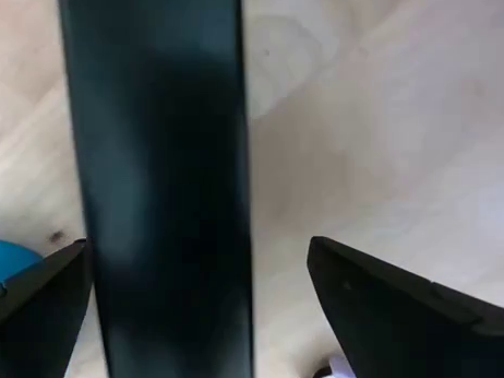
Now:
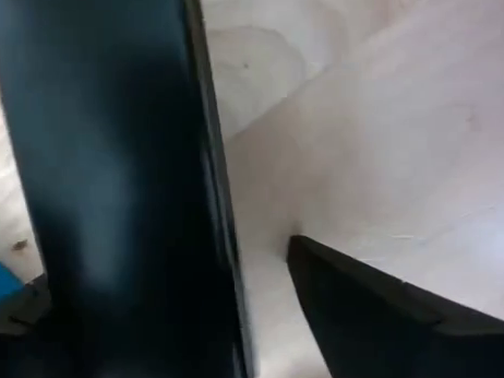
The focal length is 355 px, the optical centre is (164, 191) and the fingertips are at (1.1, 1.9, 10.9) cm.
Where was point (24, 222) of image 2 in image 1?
[63, 213]
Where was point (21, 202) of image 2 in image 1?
[61, 193]
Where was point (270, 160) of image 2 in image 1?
[288, 140]
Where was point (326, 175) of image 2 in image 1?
[340, 156]
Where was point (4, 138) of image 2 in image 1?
[50, 132]
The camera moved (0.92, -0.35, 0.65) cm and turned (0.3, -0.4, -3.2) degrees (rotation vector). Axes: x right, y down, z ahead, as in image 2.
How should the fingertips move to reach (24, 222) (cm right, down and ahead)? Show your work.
Same point in image 1: (63, 213)
Lens distortion: small
Corrected for the turn = (63, 213) rotated by (-0.3, 0.4, 3.2) degrees = (65, 209)
Disparity in x = 65 − 24 = 41 px
Pixels from centre = 65 − 164 = -99 px
Depth = (focal length × move right − pixels from centre × move ahead) ÷ disparity = (355 × 0.92 − (-99) × 0.65) ÷ 41 = (326.6 − (-64.35)) ÷ 41 = 390.95 ÷ 41 = 9.5 cm
Right of the camera = (x − centre x) × depth ÷ focal length = (24 − 164) × 9.5 ÷ 355 = -3.7 cm
Down from the camera = (y − centre y) × depth ÷ focal length = (222 − 191) × 9.5 ÷ 355 = 0.8 cm
From the fingertips = (right, down, depth) − fingertips = (-3.7, 0.8, 9.5) − (1.1, 1.9, 10.9) = (-4.8, -1.1, -1.4) cm
Would closing now pinch that exact spot? maybe
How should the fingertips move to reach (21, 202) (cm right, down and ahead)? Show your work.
Same point in image 1: (61, 193)
Lens distortion: small
Corrected for the turn = (61, 193) rotated by (-0.3, 0.4, 3.2) degrees = (64, 189)
Disparity in x = 64 − 21 = 43 px
Pixels from centre = 64 − 164 = -100 px
Depth = (focal length × move right − pixels from centre × move ahead) ÷ disparity = (355 × 0.92 − (-100) × 0.65) ÷ 43 = (326.6 − (-65)) ÷ 43 = 391.6 ÷ 43 = 9.1 cm
Right of the camera = (x − centre x) × depth ÷ focal length = (21 − 164) × 9.1 ÷ 355 = -3.7 cm
Down from the camera = (y − centre y) × depth ÷ focal length = (202 − 191) × 9.1 ÷ 355 = 0.3 cm
From the fingertips = (right, down, depth) − fingertips = (-3.7, 0.3, 9.1) − (1.1, 1.9, 10.9) = (-4.8, -1.6, -1.8) cm
Would closing now pinch that exact spot? no
